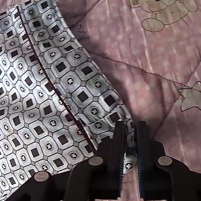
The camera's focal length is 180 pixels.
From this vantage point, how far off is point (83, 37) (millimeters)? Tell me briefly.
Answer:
Looks like 166 mm.
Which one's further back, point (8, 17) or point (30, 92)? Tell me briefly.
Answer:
point (8, 17)
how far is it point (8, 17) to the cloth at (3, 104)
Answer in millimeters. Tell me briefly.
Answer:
It comes to 107 mm.
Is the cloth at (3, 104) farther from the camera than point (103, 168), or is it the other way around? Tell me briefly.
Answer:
The cloth at (3, 104), it's more distant.
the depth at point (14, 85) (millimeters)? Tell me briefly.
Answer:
Roughly 166 mm.
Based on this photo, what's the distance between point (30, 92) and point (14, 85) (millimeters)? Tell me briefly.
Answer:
Best guess: 25 mm.
